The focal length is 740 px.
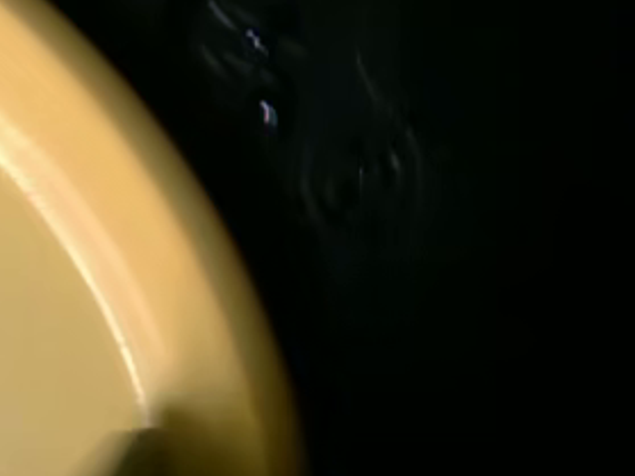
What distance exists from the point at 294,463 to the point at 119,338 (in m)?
0.028

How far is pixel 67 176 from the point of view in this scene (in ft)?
0.298

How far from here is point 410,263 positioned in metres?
0.102

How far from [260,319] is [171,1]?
1.69 inches

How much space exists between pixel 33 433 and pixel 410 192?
59 mm

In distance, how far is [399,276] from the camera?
10.1 cm

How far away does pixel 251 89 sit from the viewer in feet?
0.316

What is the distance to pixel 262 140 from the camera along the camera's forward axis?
0.318 ft

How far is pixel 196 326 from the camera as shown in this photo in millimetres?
92

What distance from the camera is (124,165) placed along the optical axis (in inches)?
3.56

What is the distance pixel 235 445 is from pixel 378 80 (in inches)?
2.00

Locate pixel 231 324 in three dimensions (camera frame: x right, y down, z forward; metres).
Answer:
(-0.011, 0.011, 0.093)

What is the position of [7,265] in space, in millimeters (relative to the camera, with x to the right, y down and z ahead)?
(-40, 4, 92)

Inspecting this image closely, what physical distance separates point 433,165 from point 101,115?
0.044 metres

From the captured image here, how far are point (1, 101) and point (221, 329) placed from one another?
0.040 meters

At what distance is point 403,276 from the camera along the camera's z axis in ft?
0.333

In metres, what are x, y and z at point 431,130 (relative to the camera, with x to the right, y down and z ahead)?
(0.015, -0.014, 0.101)

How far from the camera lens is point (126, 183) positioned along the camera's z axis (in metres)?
0.091
